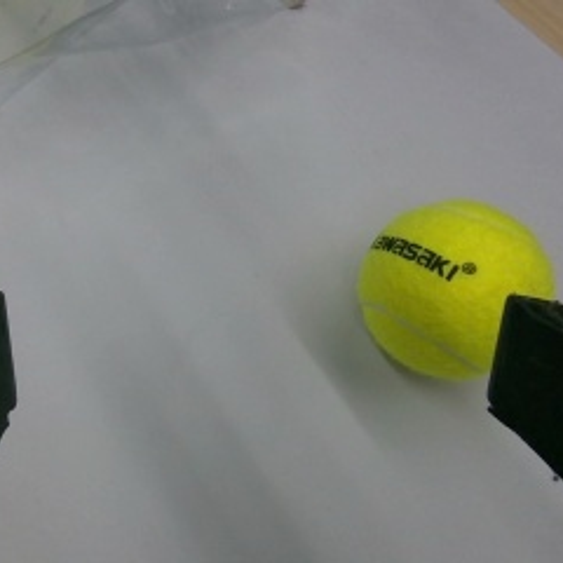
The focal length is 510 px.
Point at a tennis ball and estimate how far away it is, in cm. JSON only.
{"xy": [456, 256], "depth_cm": 16.4}
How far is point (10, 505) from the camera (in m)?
0.182
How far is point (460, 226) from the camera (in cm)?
16.9
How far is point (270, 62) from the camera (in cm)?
28.1
